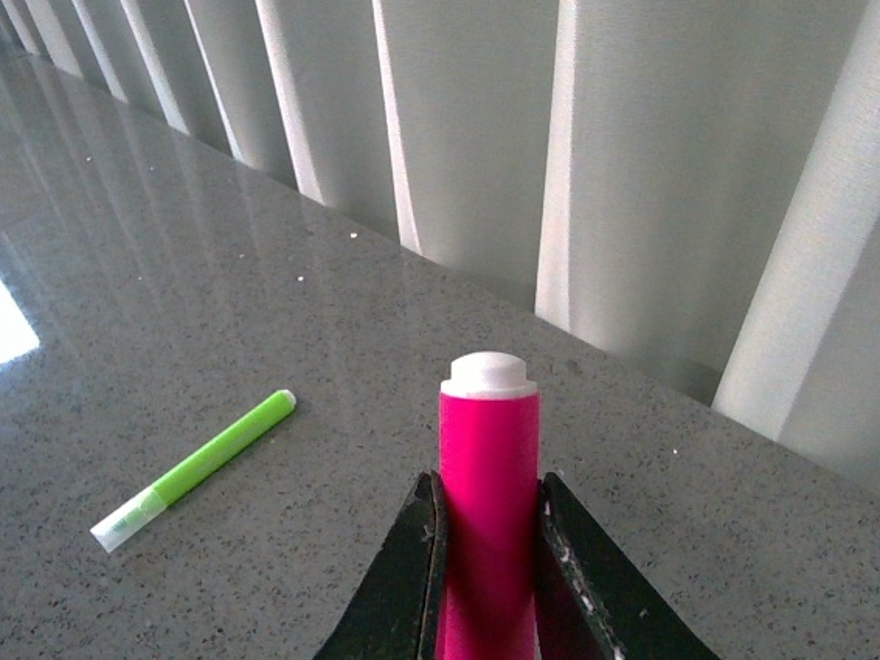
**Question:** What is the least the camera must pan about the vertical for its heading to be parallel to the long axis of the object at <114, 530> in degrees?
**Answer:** 44

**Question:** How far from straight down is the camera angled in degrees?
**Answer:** 52

